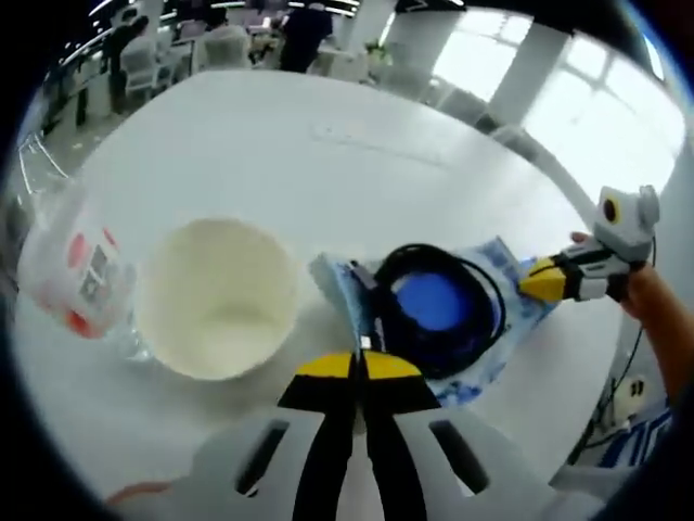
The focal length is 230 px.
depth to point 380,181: 11.8 inches.
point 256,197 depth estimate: 8.5 inches.
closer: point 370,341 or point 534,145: Point 370,341.
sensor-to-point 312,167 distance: 10.7 inches.
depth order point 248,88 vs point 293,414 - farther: Point 248,88.
